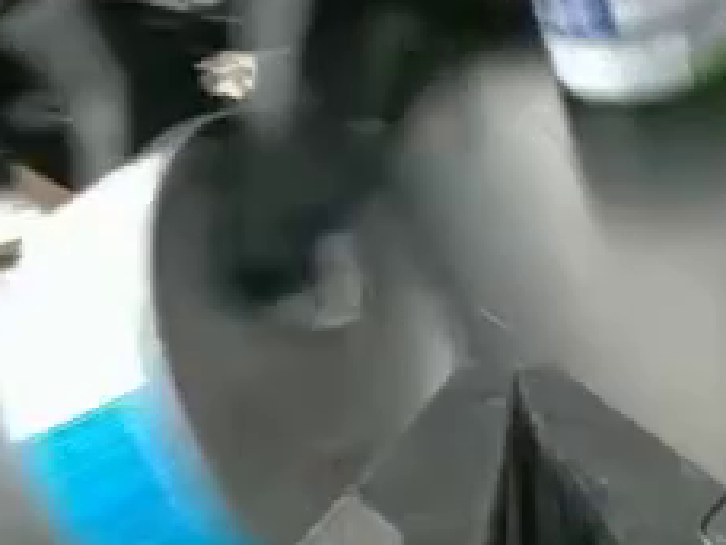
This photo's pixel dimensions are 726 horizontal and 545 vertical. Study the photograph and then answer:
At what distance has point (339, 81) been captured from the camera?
18.9 cm

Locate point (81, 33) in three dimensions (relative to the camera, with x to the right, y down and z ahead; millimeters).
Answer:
(-57, -49, 211)

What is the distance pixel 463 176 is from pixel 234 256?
256 mm

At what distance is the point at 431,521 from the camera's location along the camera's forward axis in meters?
0.07

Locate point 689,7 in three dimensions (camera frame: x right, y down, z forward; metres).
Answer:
(0.126, -0.102, 0.389)

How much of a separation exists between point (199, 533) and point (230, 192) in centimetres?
5.5

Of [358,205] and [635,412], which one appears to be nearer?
[358,205]

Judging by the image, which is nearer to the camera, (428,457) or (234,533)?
(428,457)

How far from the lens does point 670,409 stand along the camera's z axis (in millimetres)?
280

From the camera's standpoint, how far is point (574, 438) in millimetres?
85

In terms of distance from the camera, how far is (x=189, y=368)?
0.487ft

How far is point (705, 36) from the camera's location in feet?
1.30

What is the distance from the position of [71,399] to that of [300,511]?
0.04 m

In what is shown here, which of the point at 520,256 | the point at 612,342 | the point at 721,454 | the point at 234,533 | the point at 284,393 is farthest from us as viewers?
the point at 520,256

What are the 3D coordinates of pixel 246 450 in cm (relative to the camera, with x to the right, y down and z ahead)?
(-1.7, 2.6, 15.4)

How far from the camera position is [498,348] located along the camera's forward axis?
12.73 inches

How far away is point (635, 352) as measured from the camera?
303 millimetres

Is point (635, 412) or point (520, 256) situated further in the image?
point (520, 256)

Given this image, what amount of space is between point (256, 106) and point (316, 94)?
1.3 centimetres

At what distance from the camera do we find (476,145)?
431 millimetres

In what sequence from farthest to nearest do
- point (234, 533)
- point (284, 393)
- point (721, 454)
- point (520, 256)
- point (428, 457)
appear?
point (520, 256)
point (721, 454)
point (284, 393)
point (234, 533)
point (428, 457)

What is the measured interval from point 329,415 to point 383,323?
2.9cm

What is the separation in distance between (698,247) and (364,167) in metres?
0.18
